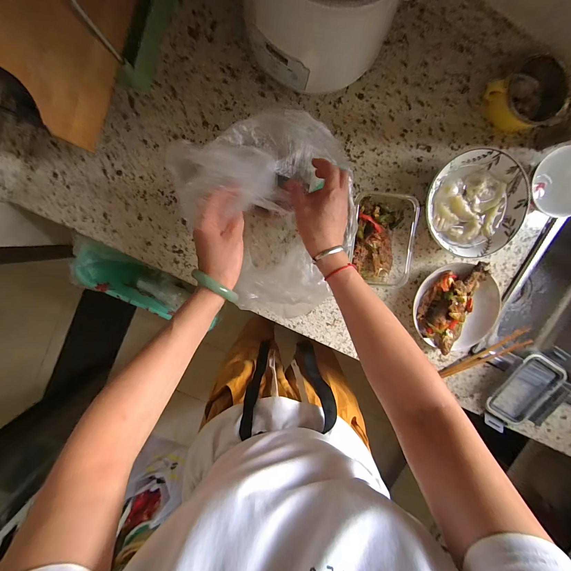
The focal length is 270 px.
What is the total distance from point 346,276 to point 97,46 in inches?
16.86

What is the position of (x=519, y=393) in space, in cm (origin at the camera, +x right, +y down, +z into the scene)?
(49.6, 22.9, 56.4)

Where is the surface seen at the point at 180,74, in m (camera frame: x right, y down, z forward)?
(-0.170, -0.344, 0.433)

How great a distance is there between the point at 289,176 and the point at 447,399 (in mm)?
338

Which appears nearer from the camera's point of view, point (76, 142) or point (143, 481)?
point (76, 142)

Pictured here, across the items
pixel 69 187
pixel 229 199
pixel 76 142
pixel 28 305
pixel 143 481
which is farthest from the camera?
pixel 28 305

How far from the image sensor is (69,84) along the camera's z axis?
0.323m

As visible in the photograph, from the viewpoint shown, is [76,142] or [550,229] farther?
[550,229]

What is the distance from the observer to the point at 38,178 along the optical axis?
1.467 feet

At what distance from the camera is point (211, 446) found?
396 mm

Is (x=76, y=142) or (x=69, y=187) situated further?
(x=69, y=187)

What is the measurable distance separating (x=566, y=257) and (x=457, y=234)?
555 millimetres

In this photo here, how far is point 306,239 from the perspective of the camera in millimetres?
355

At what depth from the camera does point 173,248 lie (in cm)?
47.8

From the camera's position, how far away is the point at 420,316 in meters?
0.504

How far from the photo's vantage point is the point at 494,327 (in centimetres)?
54.3

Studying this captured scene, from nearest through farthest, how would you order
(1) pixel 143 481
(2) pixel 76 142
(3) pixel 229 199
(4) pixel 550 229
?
(3) pixel 229 199 → (2) pixel 76 142 → (4) pixel 550 229 → (1) pixel 143 481

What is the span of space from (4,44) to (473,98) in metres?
0.634

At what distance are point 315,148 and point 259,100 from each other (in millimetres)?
152

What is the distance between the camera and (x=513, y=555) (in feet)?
0.573

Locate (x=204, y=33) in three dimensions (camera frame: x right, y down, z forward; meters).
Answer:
(-0.130, -0.404, 0.426)

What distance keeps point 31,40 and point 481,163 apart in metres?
0.612

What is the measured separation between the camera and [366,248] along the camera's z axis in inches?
18.77
